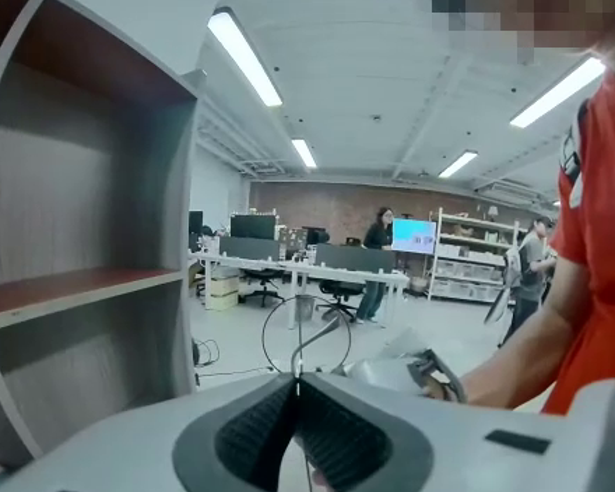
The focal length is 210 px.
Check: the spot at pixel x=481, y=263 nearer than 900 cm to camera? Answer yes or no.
yes

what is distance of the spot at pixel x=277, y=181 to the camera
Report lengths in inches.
~191.1 in

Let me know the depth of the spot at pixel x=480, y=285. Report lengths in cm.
~382.9 cm

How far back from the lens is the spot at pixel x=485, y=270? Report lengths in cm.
~378.3 cm

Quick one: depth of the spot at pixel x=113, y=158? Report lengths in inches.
~9.8 in

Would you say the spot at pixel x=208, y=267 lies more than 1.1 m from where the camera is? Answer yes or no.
yes

